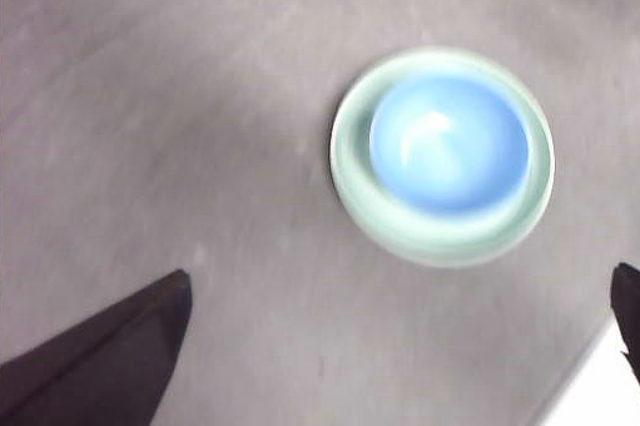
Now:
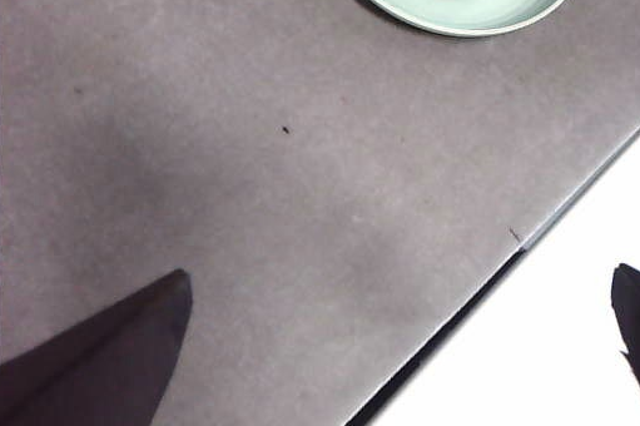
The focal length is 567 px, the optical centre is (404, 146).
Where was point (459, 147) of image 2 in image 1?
[462, 364]
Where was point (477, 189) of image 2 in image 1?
[480, 402]
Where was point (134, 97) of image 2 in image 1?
[201, 362]
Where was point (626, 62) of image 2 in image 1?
[596, 257]
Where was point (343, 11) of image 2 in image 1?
[357, 252]
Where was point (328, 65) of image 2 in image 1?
[350, 306]
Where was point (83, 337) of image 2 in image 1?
on the gripper
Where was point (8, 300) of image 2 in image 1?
out of view
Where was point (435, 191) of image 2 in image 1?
[446, 409]
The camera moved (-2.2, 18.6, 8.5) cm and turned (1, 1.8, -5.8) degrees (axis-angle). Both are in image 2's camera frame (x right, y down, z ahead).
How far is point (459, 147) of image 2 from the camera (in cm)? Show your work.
In image 1: (462, 364)
Lens distortion: small
Corrected for the turn = (462, 364) rotated by (-1, -1.8, 5.8) degrees = (422, 379)
Parallax in y = 379 - 147 = 232 px
Pixels from centre = 379 - 146 = 233 px
Depth = (focal length * move down - pixels from centre * move ahead) / parallax = (567 * 18.6 - 233 * 8.5) / 232 = (10546.2 - 1980.5) / 232 = 8565.7 / 232 = 36.9 cm
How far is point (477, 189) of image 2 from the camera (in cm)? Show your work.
In image 1: (480, 402)
Lens distortion: small
Corrected for the turn = (480, 402) rotated by (-1, -1.8, 5.8) degrees = (436, 419)
Parallax in y = 419 - 189 = 230 px
Pixels from centre = 419 - 146 = 273 px
Depth = (focal length * move down - pixels from centre * move ahead) / parallax = (567 * 18.6 - 273 * 8.5) / 230 = (10546.2 - 2320.5) / 230 = 8225.7 / 230 = 35.8 cm
